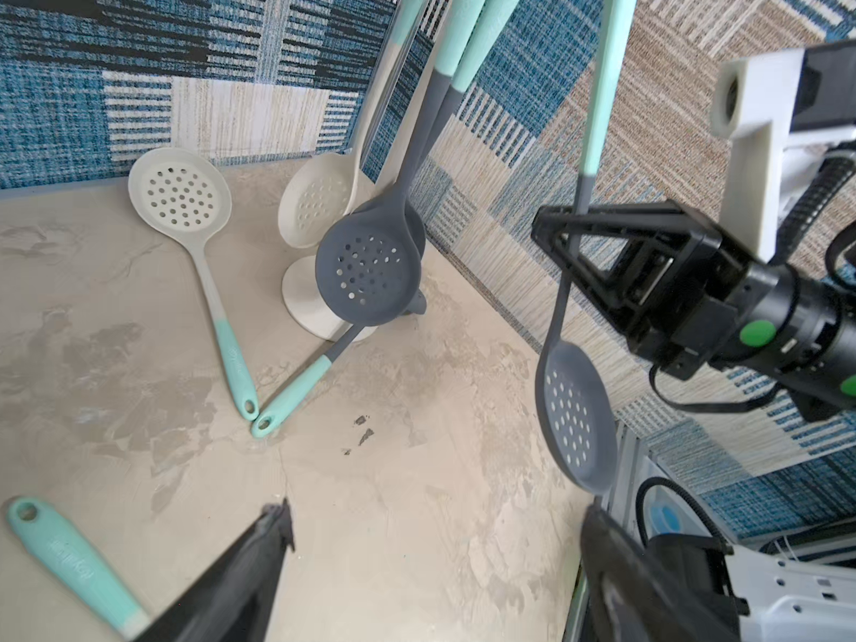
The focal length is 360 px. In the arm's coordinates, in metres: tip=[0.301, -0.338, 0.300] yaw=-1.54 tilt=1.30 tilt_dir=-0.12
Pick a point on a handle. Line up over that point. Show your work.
Handle: pixel (44, 530)
Spot straight below the gripper: (258, 640)
Error right in the image ≈ -0.154 m
Error up in the image ≈ 0.045 m
Image right, in the arm's axes = (cos(yaw), sin(yaw)) = (cos(-1.54), sin(-1.54)) = (0.031, -1.000)
Image up, in the arm's axes = (-sin(yaw), cos(yaw)) = (1.000, 0.031)
Move = error right × image right + error up × image up = -0.154 × (0.031, -1.000) + 0.045 × (1.000, 0.031) = (0.040, 0.155) m
New position = tip + move = (0.301, -0.338) + (0.040, 0.155) = (0.341, -0.183) m
Distance to move = √(0.040² + 0.155²) = 0.160 m
Already lined up (within 0.02 m)? 0.160 ≥ 0.02, so no
